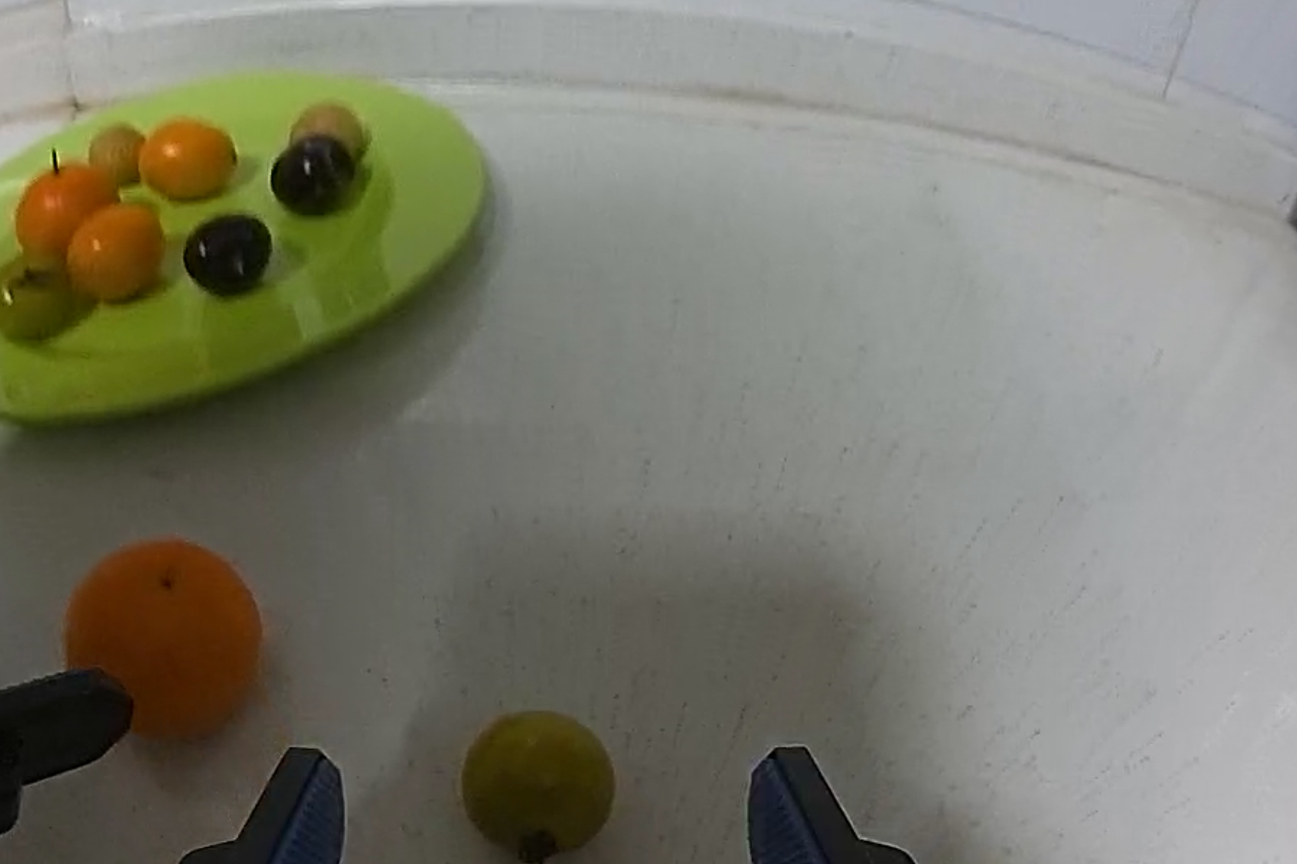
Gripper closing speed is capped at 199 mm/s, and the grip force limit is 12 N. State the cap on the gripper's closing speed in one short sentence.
The gripper's closing speed is capped at 199 mm/s.
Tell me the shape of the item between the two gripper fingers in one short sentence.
It is round, like a small ball.
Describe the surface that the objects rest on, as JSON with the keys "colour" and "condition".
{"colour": "white", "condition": "scuffed with small dark marks"}
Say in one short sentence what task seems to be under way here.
A gripper seems to be picking up small round fruits and gathering them on a plate.
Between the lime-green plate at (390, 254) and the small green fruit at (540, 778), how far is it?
175 mm.
